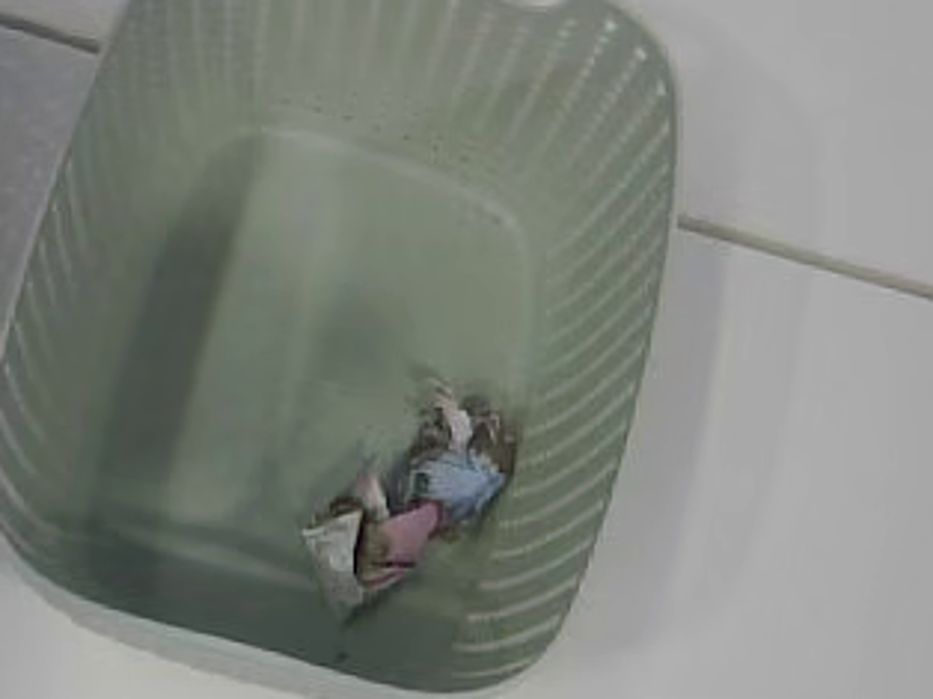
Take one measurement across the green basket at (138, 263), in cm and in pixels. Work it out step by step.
Real size ≈ 15.9 cm
Opposite edges: (47, 205), (642, 372)
Size in the image = √((642 − 47)² + (372 − 205)²) = 618 px
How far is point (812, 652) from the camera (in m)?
0.468
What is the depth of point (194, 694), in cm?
42.4
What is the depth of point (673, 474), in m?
0.474
